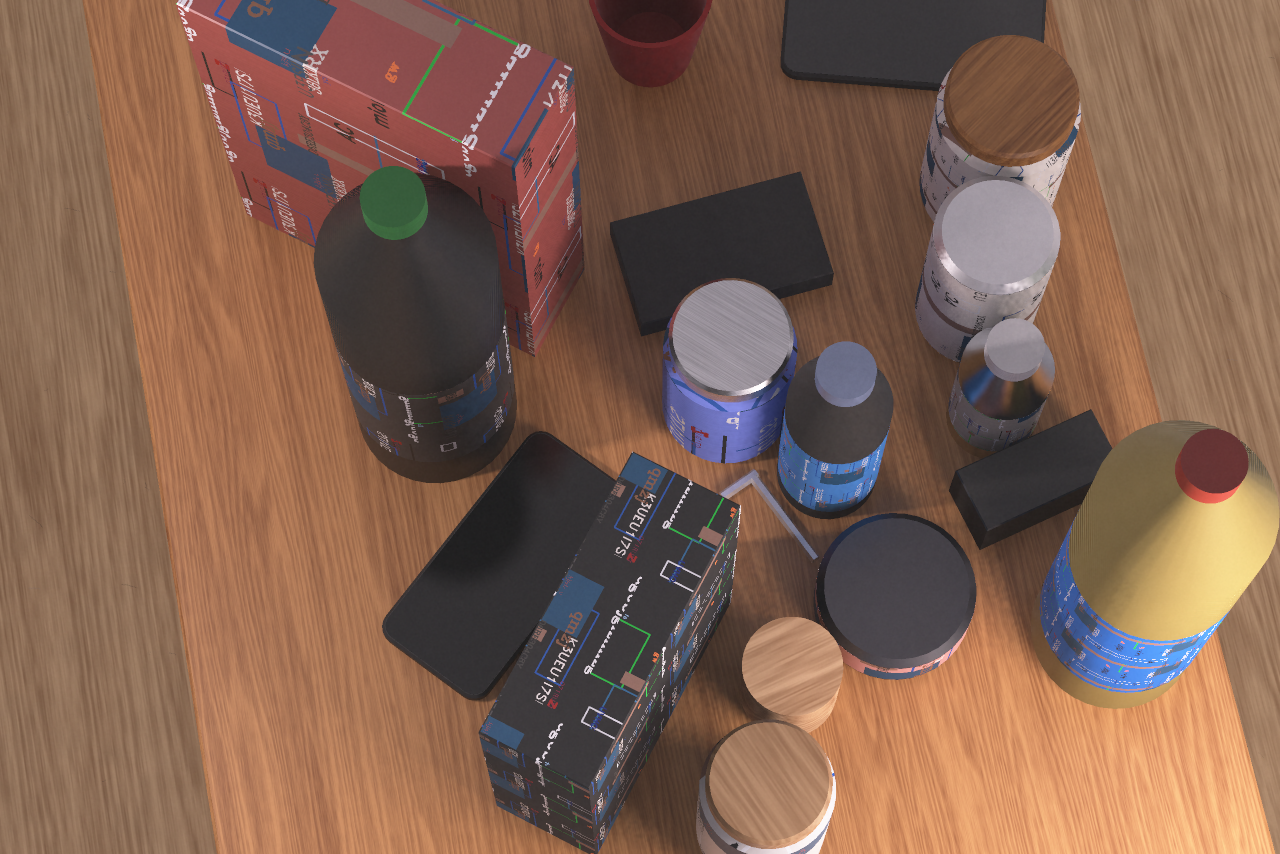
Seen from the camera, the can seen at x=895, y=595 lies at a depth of 1.62 metres.
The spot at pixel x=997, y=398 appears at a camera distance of 1.59 metres.
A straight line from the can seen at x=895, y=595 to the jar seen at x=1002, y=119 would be 0.26 metres long.
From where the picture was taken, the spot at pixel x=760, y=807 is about 1.49 metres away.
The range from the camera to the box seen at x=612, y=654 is 1.45 metres.
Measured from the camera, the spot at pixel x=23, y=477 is 2.66 metres away.
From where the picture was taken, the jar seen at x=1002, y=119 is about 1.60 metres away.
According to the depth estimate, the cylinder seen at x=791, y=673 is 1.59 metres from the camera.
